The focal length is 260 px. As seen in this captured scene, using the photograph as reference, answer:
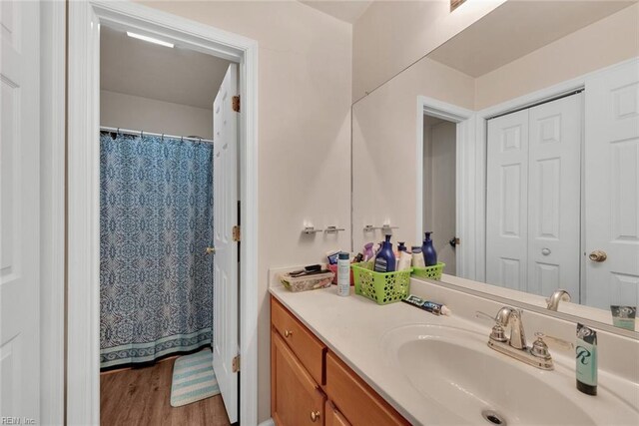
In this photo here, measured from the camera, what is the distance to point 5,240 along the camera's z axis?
2.54 ft

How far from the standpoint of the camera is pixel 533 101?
0.79 metres

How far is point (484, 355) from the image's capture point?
0.72 meters

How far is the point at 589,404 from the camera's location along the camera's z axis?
1.73 ft

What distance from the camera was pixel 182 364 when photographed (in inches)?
79.1

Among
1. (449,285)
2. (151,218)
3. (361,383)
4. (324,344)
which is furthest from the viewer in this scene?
(151,218)

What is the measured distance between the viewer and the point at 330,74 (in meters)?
1.54

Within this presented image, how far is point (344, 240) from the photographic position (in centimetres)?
158

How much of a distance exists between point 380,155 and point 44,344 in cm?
166

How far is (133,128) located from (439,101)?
8.81 feet

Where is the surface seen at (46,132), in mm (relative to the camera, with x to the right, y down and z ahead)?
(-992, -294, 939)

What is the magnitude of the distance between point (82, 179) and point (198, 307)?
5.27ft

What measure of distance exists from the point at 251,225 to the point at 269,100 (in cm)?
66

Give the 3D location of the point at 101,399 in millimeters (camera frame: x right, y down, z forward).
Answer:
(-1378, 1180, 1634)

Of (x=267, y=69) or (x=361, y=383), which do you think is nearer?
(x=361, y=383)

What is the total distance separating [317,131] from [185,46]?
2.44 ft

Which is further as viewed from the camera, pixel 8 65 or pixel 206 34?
pixel 206 34

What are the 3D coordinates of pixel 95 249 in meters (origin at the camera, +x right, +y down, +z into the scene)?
(-0.89, 0.15, 1.03)

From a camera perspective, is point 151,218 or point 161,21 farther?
point 151,218

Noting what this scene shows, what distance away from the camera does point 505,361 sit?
682 millimetres

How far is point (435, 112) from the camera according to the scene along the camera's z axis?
1110 mm

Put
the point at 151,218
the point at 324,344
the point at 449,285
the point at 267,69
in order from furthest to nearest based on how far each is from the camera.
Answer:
the point at 151,218
the point at 267,69
the point at 449,285
the point at 324,344

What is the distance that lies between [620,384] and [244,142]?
58.4 inches
